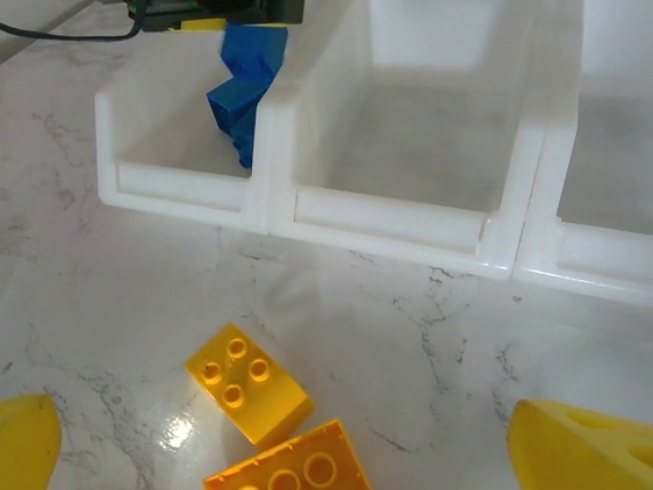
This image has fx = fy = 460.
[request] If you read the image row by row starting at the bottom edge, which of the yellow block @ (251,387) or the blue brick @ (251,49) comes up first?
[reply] the yellow block
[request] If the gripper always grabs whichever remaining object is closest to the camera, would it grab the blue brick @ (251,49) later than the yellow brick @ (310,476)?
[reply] yes
